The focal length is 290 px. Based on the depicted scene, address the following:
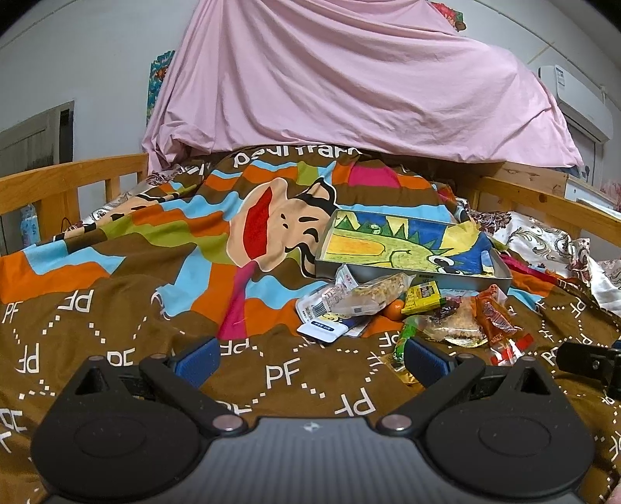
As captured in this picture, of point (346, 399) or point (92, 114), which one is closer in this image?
point (346, 399)

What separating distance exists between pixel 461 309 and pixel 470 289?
4.06 inches

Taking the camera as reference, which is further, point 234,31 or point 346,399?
point 234,31

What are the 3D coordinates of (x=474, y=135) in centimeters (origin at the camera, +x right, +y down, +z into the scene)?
(51.7, -43.2, 74.4)

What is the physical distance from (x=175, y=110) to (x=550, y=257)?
1.120 metres

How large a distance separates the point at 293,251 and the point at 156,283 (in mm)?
276

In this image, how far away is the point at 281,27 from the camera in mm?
758

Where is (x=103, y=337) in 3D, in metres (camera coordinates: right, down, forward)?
(-0.170, 0.055, 0.185)

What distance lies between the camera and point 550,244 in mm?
482

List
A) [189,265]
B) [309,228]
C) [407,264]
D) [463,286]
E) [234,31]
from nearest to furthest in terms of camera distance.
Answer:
[189,265] < [463,286] < [407,264] < [309,228] < [234,31]

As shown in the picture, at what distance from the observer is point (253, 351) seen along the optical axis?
0.811 feet

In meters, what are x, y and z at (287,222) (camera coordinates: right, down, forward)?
(-0.052, -0.096, 0.581)

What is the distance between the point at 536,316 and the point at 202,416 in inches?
18.78

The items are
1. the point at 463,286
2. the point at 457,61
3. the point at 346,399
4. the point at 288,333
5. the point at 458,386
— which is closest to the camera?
the point at 458,386

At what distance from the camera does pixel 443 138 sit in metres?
0.769

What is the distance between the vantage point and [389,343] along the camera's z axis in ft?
1.031

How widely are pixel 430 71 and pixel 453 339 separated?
0.853 m

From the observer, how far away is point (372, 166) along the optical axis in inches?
30.74

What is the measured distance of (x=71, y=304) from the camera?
18.4 centimetres

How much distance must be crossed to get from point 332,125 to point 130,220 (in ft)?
2.166

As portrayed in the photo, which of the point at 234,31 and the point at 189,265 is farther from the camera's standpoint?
the point at 234,31

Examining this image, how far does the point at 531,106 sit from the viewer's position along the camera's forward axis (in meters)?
0.656

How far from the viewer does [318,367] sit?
23.9 centimetres
